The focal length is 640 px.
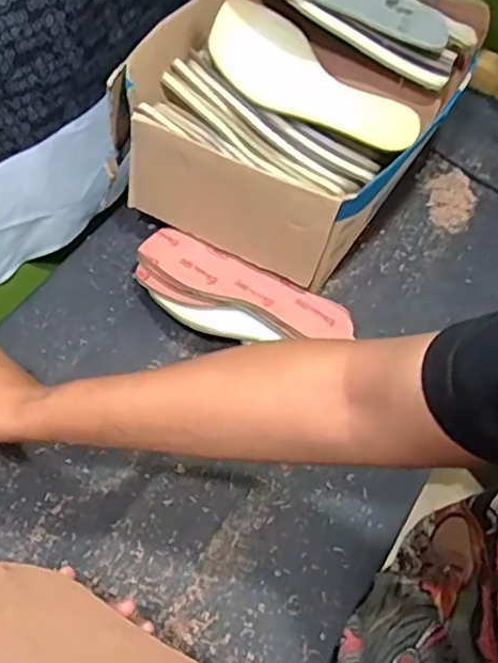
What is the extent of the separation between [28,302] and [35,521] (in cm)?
23.8

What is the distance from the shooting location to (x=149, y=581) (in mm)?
578

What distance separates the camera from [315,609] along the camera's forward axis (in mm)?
591

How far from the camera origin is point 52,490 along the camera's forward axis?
0.623 metres

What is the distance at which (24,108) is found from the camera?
2.660 feet

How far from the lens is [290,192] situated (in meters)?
0.625

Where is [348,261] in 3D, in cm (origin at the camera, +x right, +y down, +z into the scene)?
(11.6, -8.6, 80.2)

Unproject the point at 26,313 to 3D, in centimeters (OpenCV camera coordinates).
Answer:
(-25.0, -2.0, 68.5)

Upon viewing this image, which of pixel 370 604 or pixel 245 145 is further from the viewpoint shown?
pixel 245 145

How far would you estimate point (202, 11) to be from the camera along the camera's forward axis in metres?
0.782

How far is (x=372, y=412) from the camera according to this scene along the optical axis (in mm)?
414

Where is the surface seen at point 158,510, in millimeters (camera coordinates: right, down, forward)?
(-90, 173, 612)

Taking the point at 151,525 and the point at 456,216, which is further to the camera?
the point at 456,216

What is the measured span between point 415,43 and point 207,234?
279mm

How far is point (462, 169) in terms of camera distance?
898mm

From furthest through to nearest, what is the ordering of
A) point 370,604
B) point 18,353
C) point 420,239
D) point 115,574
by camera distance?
point 420,239 → point 18,353 → point 115,574 → point 370,604

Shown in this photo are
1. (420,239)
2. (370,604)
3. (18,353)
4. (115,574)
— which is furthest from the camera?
(420,239)

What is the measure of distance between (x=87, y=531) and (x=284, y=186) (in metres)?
0.381

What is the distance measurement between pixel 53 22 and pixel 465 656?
2.542 feet

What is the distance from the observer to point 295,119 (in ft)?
2.320

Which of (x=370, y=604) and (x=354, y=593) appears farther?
(x=354, y=593)

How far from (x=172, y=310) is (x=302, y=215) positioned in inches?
7.00

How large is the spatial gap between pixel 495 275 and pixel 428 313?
0.104 meters
